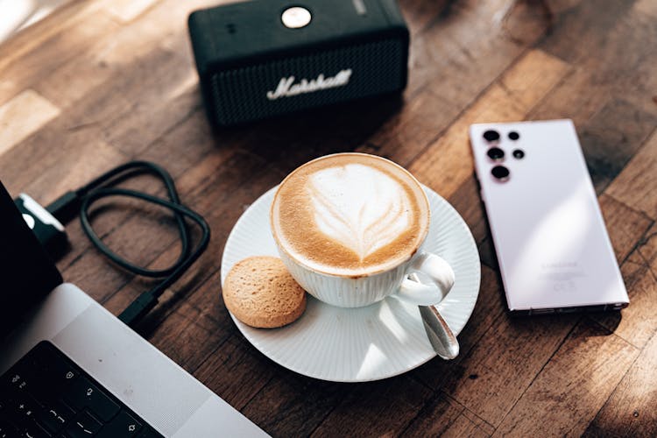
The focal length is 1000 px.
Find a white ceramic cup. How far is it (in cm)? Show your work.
Position in the image: (377, 280)
Edge pixels: (286, 266), (454, 277)
Apparent span = sqrt((454 - 286)^2 + (277 - 266)^2) = 168 px
Physical span ≈ 9.6 cm
Depth = focal length * physical span / apparent span = 1000 * 9.6 / 168 = 57.1 cm
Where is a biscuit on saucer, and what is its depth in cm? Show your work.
Position in the image: (263, 293)
Edge pixels: (227, 276), (302, 311)
Apparent span = sqrt((302 - 227)^2 + (311 - 276)^2) = 83 px
Physical span ≈ 4.9 cm
Depth = focal length * physical span / apparent span = 1000 * 4.9 / 83 = 59.0 cm
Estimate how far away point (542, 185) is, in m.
0.66
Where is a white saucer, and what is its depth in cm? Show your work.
Position in the image: (360, 328)
Edge pixels: (232, 317), (477, 294)
Apparent span = sqrt((477 - 232)^2 + (317 - 294)^2) = 246 px
Physical span ≈ 14.5 cm
Depth = focal length * physical span / apparent span = 1000 * 14.5 / 246 = 58.9 cm
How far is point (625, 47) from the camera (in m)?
0.76
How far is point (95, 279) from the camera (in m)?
0.64
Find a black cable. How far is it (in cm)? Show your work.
Position in the image: (173, 203)
Edge pixels: (95, 179), (176, 279)
Apparent span = sqrt((176 - 95)^2 + (279 - 179)^2) = 129 px
Physical span ≈ 8.5 cm
Depth = focal length * physical span / apparent span = 1000 * 8.5 / 129 = 65.9 cm
